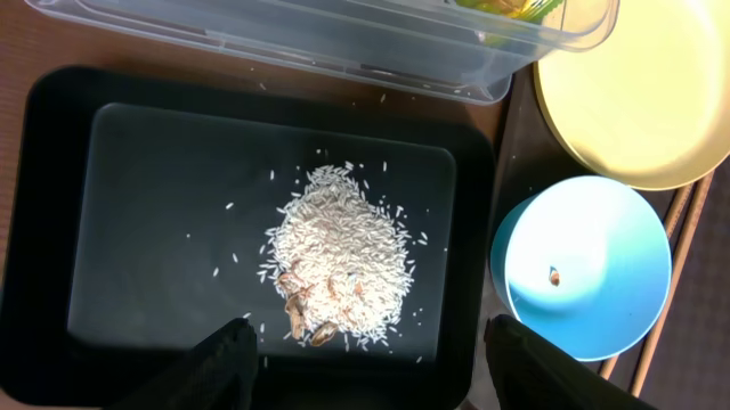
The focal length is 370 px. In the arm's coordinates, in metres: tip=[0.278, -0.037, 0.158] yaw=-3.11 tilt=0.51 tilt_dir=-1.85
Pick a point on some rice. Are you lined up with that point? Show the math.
Rice: at (341, 257)
Where the gripper would land: (326, 260)
Gap right in the picture ≈ 0.010 m
Gap up in the picture ≈ 0.002 m
Picture right, in the arm's axes = (cos(yaw), sin(yaw)) = (cos(-3.11), sin(-3.11)) = (-1.000, -0.032)
Picture up, in the arm's axes = (-sin(yaw), cos(yaw)) = (0.032, -1.000)
Move = gap right × picture right + gap up × picture up = 0.010 × (-1.000, -0.032) + 0.002 × (0.032, -1.000) = (-0.010, -0.002) m
New position = tip + move = (0.278, -0.037) + (-0.010, -0.002) = (0.268, -0.039) m
Distance to move = √((-0.010)² + (-0.002)²) = 0.010 m
Lined up (within 0.02 m)? 0.010 < 0.02, so yes
